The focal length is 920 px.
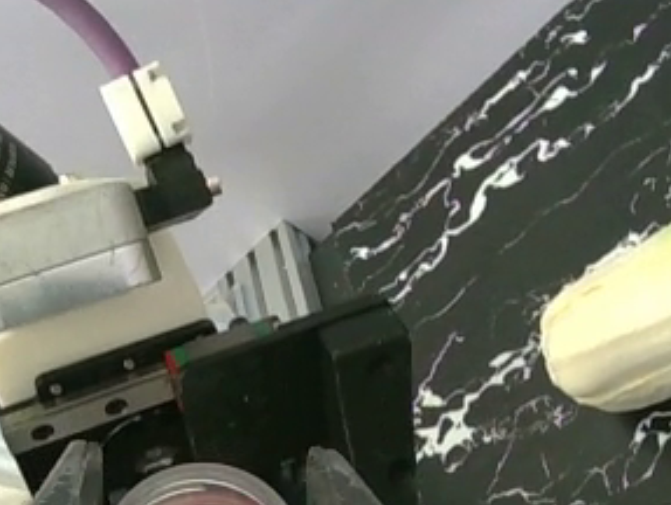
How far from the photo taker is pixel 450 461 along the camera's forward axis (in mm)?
553

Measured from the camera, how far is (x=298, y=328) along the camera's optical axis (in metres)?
0.238

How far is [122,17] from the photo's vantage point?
26.78 inches

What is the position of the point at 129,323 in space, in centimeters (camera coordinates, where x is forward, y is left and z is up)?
(22.8, 5.2, -1.8)

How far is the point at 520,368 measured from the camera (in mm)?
552

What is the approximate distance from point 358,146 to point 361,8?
118mm

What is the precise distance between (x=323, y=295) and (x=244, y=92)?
6.79 inches

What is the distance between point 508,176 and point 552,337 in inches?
7.98

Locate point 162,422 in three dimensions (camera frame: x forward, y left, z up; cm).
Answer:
(23.7, 4.6, -4.5)

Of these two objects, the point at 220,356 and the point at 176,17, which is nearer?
the point at 220,356

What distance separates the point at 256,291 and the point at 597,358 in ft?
1.331

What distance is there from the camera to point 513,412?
1.765 feet

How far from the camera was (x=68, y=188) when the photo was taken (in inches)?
7.39

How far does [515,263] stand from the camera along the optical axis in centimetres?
59.8

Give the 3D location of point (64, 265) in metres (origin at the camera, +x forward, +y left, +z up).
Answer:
(0.184, 0.056, -0.003)

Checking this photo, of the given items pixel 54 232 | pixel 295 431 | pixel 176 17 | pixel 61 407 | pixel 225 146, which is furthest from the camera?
pixel 225 146

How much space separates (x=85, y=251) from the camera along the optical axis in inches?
7.29

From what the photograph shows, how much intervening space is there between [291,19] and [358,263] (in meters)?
0.189

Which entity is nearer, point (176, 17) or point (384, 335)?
point (384, 335)

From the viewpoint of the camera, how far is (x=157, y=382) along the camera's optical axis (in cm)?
23.2

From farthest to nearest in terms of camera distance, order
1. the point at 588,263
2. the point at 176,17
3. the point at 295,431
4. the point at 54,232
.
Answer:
the point at 176,17 → the point at 588,263 → the point at 295,431 → the point at 54,232

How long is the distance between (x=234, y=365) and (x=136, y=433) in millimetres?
32
